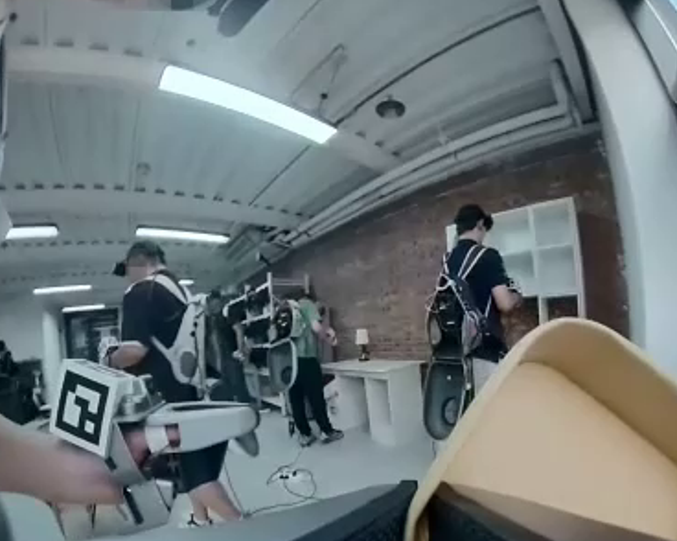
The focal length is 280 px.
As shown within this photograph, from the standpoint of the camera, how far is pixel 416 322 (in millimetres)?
2691

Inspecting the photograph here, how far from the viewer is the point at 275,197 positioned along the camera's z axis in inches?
149.89

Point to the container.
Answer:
(600, 435)

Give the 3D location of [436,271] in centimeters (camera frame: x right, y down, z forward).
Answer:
(92.7, -1.6, 256.5)

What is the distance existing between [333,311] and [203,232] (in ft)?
6.63

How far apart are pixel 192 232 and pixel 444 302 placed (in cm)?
343.5

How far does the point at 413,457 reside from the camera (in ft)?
6.05

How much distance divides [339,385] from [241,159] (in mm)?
2551

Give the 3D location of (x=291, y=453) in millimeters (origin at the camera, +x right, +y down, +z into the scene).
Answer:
(-527, 1633, 2259)

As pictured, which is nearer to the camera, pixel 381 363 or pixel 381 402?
pixel 381 402

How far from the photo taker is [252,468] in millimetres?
2034

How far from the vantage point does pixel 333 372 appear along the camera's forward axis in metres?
2.87

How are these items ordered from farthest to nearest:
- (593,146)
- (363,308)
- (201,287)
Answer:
(201,287), (363,308), (593,146)

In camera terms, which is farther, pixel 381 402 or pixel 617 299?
pixel 381 402

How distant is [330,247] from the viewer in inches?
157.04

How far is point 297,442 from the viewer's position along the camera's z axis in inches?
99.61

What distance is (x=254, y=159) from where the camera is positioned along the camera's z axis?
2.98 meters

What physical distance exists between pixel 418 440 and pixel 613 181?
8.942 ft
